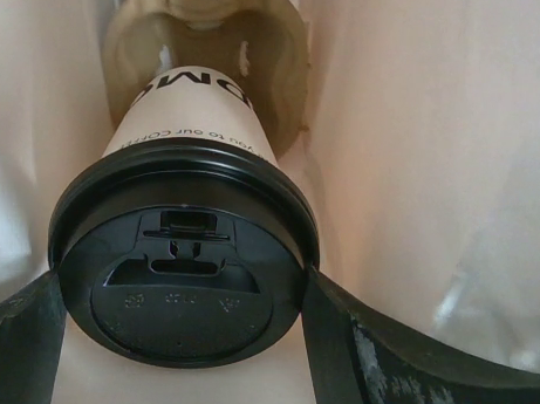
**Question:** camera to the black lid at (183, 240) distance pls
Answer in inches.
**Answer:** 4.8 in

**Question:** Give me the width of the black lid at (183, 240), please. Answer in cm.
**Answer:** 8.1 cm

